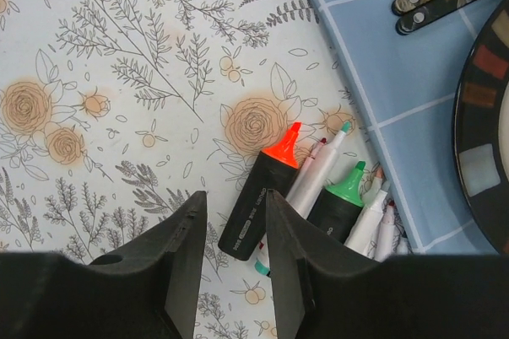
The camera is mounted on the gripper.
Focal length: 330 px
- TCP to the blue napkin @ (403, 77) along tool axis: 3.7 inches
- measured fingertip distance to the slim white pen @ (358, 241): 4.1 inches
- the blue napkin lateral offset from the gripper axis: 4.2 inches to the right
